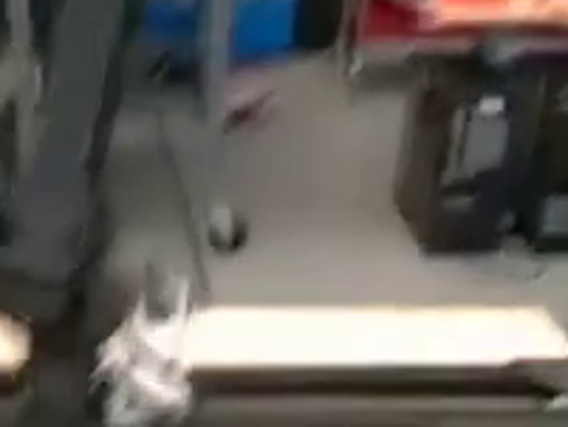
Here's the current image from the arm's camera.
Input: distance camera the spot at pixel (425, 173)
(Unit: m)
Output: 2.932 m.
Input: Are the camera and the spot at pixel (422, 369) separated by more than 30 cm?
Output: Yes.
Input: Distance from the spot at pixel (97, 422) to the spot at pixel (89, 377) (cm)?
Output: 3.1 cm.
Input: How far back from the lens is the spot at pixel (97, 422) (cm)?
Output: 58.5 cm.
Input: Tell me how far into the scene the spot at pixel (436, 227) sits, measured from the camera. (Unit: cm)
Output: 282.5 cm.
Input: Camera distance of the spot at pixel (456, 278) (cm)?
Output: 265.0 cm.
